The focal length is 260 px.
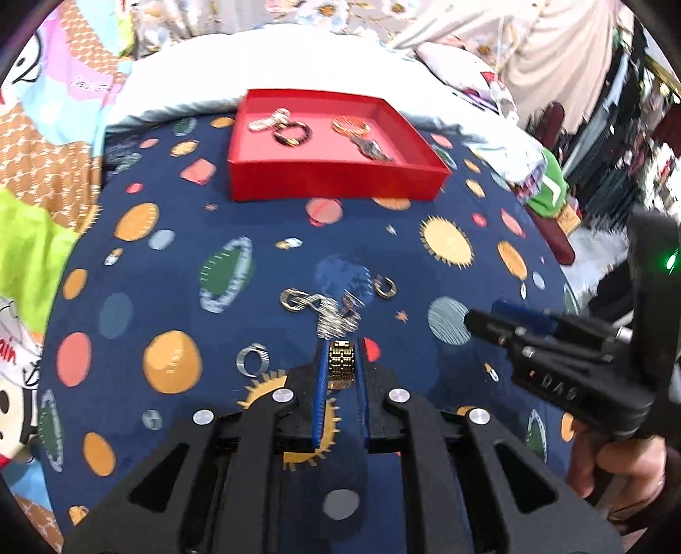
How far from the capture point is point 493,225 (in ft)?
1.05

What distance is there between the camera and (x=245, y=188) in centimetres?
23.2

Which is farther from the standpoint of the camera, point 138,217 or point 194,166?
point 194,166

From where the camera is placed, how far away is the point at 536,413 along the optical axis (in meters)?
0.18

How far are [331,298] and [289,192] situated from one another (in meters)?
0.12

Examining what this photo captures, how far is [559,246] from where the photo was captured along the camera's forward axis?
916 millimetres

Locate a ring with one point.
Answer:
[254, 360]

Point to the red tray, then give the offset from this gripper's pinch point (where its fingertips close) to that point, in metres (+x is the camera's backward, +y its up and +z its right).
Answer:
(336, 181), offset (-0.122, 0.131, -0.004)

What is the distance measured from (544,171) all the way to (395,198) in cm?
81.3

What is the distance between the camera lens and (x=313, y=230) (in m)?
0.24

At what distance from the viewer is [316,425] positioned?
0.06 meters

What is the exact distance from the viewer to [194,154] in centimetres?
28.2

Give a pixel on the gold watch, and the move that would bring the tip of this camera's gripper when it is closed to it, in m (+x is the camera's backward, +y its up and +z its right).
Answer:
[341, 363], offset (0.013, -0.005, 0.001)

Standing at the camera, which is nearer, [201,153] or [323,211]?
[323,211]

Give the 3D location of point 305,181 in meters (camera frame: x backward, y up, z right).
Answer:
(-0.245, 0.093, -0.034)

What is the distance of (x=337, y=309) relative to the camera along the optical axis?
205 millimetres

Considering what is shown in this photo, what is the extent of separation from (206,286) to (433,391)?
198mm

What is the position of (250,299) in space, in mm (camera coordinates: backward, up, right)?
(-193, -18, -70)

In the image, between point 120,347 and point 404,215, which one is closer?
point 120,347

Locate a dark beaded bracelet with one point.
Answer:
(293, 133)

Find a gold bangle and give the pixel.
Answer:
(352, 125)

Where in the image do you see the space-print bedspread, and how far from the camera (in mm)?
[426,273], 244 mm

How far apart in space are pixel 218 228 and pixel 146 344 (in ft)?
0.41
